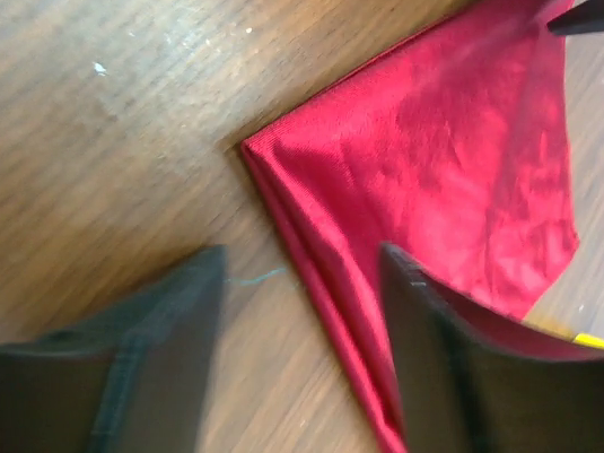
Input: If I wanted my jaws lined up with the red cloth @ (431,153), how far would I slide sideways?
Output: Just about 0.064 m right.
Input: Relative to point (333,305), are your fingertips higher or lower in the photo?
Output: The fingertips are higher in the photo.
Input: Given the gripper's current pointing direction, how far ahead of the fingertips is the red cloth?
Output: Roughly 0.075 m.
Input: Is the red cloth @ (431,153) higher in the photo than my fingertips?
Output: Yes.
